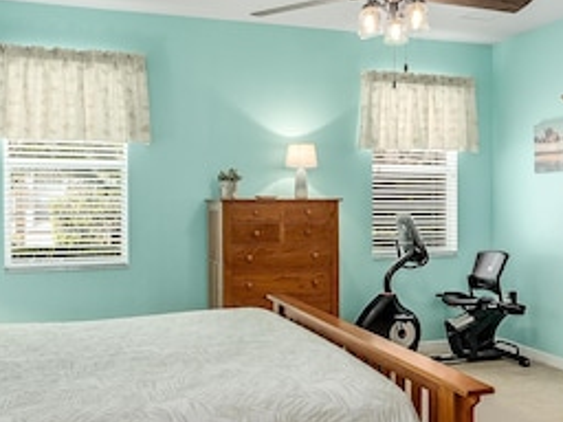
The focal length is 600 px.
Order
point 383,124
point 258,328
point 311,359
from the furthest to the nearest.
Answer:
1. point 383,124
2. point 258,328
3. point 311,359

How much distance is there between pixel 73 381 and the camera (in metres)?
1.96

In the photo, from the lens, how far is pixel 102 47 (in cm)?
441

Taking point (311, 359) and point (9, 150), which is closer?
point (311, 359)

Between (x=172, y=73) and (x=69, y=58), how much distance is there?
0.78 metres

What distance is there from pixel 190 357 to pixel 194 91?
113 inches

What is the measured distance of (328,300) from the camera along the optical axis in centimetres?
452

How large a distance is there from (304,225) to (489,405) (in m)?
1.73

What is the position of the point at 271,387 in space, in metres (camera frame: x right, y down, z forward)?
(-0.04, 0.56, 1.91)

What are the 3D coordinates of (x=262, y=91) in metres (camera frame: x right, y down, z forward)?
(-0.17, -0.98, 4.91)

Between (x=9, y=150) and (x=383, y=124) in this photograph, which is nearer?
(x=9, y=150)

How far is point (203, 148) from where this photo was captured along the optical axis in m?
4.73

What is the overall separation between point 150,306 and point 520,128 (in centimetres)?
349

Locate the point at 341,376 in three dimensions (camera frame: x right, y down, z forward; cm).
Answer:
(19, 55, 202)

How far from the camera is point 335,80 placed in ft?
16.9

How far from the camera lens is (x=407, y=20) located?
8.69 feet

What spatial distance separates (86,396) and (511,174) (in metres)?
4.62

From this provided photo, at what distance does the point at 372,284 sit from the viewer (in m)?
5.26

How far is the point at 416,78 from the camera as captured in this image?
17.5 ft

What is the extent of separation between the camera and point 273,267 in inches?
173

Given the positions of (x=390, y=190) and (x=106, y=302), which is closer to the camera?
(x=106, y=302)

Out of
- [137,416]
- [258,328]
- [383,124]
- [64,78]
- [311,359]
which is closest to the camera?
[137,416]

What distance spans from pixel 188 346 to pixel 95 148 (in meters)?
2.50
